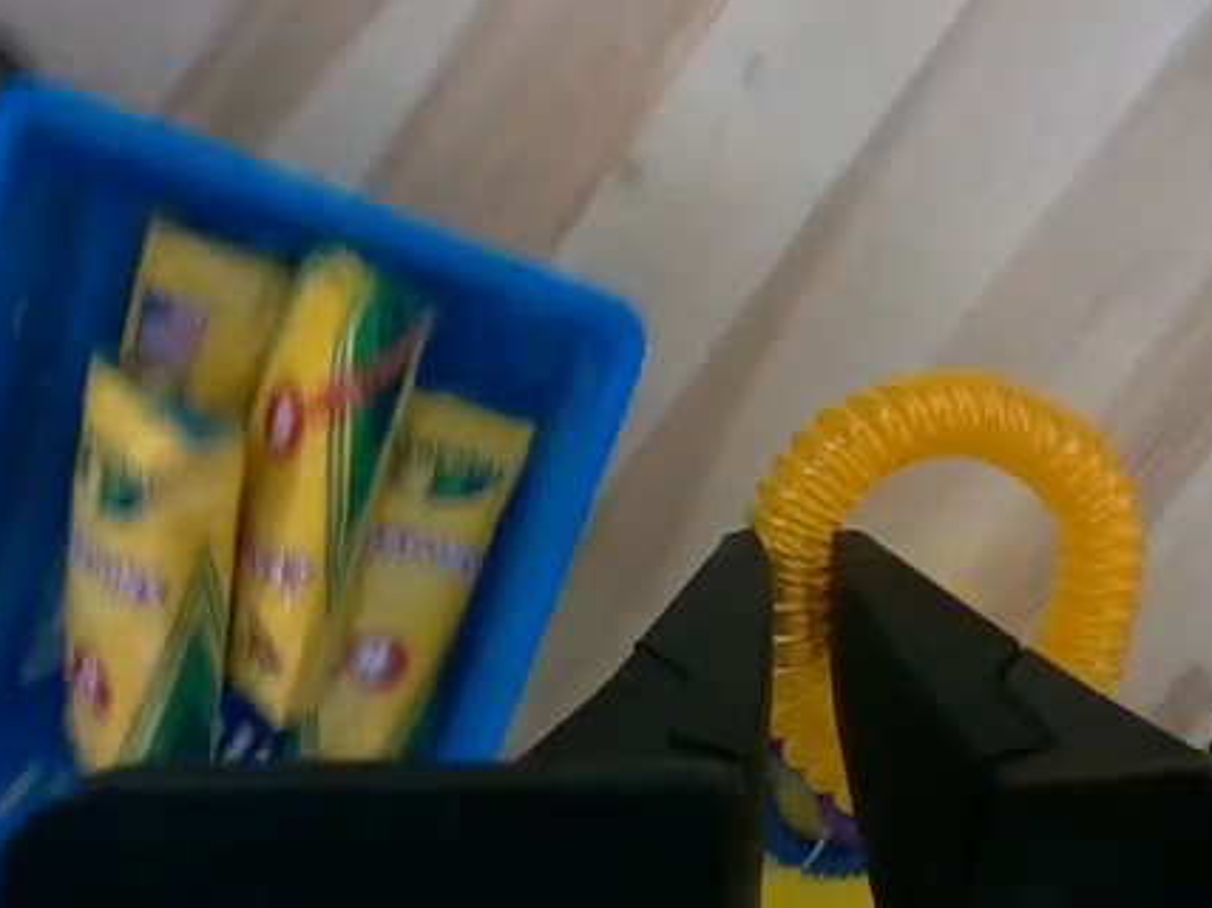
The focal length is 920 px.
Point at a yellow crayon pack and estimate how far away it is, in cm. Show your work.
Location: (157, 472)
Endpoints: (69, 562), (230, 577)
Span in pixels = √((230 − 69)² + (577 − 562)²) = 162 px
Actual span ≈ 3.0 cm
Depth = focal length × actual span ÷ span in pixels = 920 × 3.0 ÷ 162 = 17.0 cm
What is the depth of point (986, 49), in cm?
21.2
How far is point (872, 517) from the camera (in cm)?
23.8
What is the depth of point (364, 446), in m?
0.18
